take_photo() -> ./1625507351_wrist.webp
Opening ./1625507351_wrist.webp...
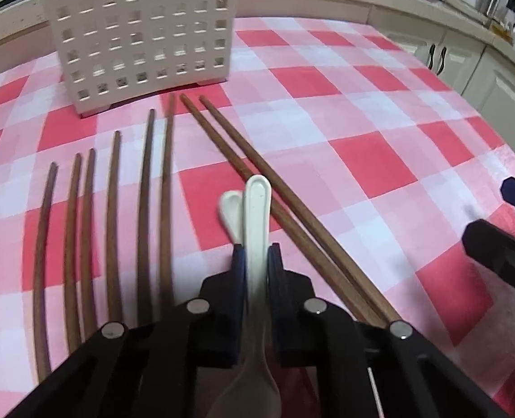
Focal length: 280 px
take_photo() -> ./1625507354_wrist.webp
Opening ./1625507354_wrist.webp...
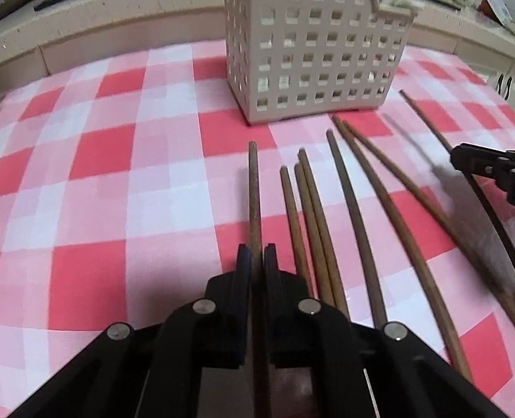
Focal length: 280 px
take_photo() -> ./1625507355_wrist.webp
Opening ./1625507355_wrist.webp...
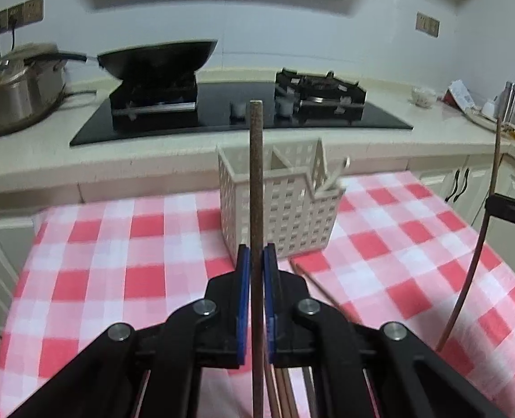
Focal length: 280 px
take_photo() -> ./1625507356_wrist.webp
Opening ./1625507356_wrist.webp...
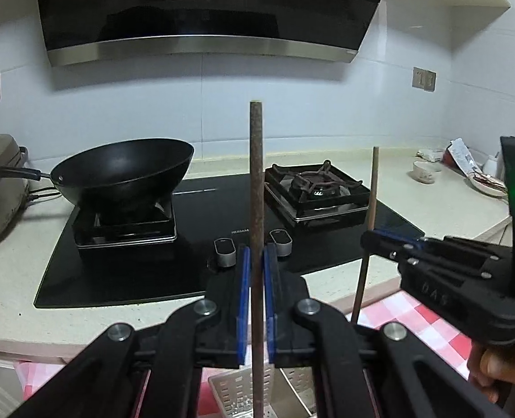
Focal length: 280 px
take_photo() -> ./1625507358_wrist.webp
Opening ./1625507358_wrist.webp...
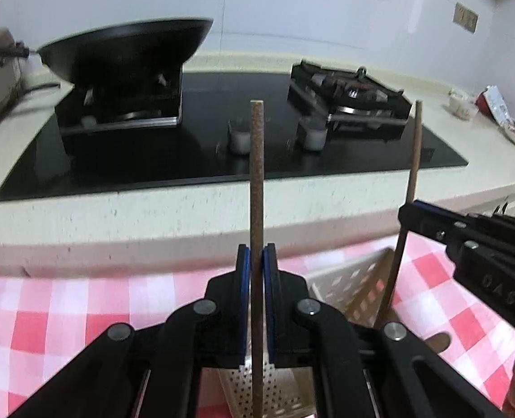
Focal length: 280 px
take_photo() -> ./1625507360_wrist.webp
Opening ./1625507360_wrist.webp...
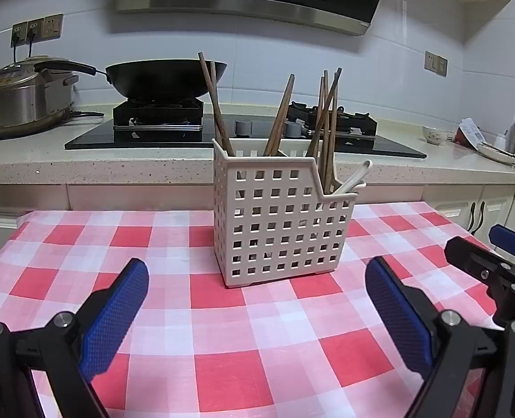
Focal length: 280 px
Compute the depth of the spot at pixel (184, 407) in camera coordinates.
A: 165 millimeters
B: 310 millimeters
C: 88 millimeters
A
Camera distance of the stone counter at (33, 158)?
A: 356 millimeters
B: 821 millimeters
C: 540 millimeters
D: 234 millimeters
A
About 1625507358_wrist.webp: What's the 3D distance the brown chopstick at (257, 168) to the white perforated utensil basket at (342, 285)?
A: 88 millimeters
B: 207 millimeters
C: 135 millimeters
C
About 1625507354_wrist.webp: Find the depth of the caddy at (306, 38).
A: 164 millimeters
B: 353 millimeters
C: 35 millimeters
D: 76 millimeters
A
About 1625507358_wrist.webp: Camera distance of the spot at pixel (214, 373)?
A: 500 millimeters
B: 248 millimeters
B
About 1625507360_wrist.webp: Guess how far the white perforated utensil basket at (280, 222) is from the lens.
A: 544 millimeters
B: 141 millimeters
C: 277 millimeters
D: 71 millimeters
C
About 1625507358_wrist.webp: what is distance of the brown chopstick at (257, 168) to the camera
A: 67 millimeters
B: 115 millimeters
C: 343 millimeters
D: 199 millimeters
B
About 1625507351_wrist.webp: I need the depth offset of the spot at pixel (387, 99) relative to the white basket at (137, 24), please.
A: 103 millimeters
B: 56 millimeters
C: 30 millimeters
A
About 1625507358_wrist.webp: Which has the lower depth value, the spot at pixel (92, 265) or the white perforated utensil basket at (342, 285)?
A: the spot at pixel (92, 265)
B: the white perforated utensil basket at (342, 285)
B
